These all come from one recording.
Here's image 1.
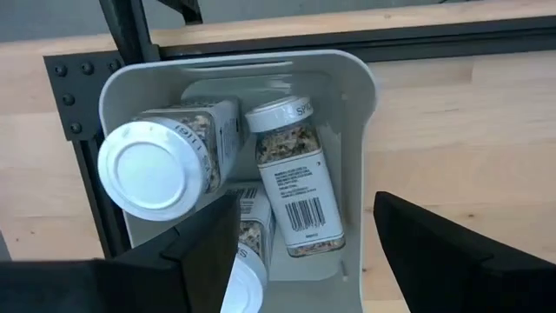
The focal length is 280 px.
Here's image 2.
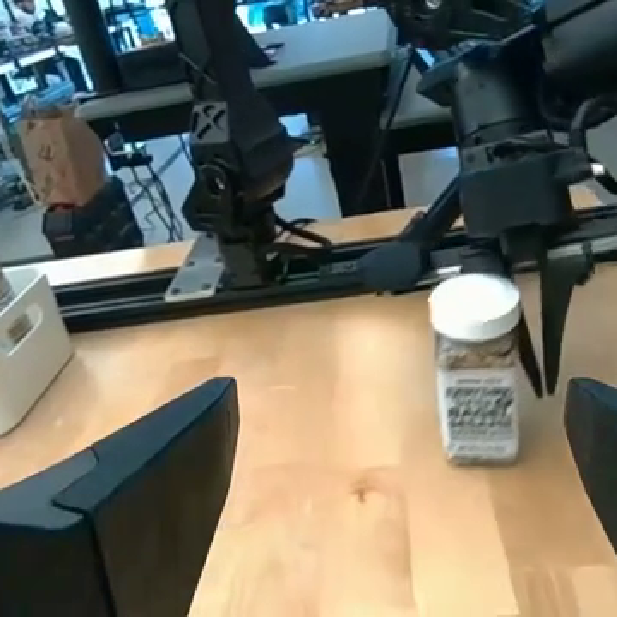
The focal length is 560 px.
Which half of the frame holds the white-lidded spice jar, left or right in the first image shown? left
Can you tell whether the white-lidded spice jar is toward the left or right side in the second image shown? right
